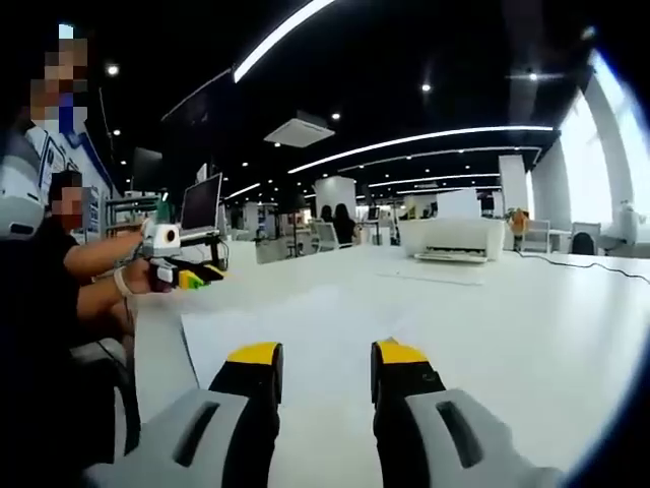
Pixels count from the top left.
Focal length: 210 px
From where the picture was taken, pixel (388, 290) is about 439 millimetres away.
The photo places pixel (333, 238) at a depth of 3269 millimetres.
The range from the camera to pixel (183, 350) is 207 millimetres.
The 3D distance between pixel (388, 290) and pixel (321, 239) comes to 3042 millimetres.
The distance from the camera to pixel (321, 239) is 3467 millimetres.
In this photo, of pixel (373, 240) and pixel (277, 330), the one closer to the camera is pixel (277, 330).
Measured in 3D, the distance from pixel (373, 240) to pixel (471, 247) is 3355 millimetres.
